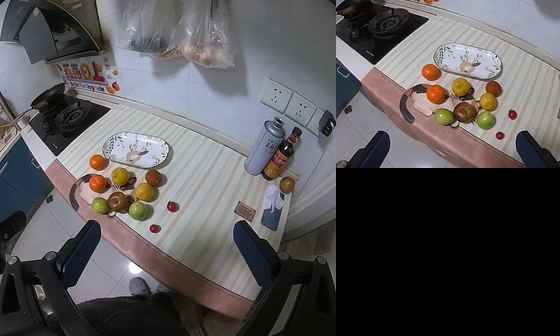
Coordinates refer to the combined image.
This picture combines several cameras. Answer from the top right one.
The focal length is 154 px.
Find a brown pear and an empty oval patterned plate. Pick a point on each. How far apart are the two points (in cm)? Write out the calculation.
Brown pear: at (464, 112), depth ≈ 45.4 cm
Empty oval patterned plate: at (467, 64), depth ≈ 60.9 cm
Offset in the image plane ≈ 16.6 cm
Depth offset = 60.9 - 45.4 = 15.5 cm
Distance = sqrt(offset in the image plane^2 + depth offset^2) = sqrt(16.6^2 + 15.5^2) = 22.7 cm
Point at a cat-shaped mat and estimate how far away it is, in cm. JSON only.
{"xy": [423, 103], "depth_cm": 52.9}
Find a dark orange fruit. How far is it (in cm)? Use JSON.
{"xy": [493, 88], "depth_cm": 50.5}
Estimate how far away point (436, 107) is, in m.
0.52
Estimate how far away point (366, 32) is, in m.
0.76
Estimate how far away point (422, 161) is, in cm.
109.9
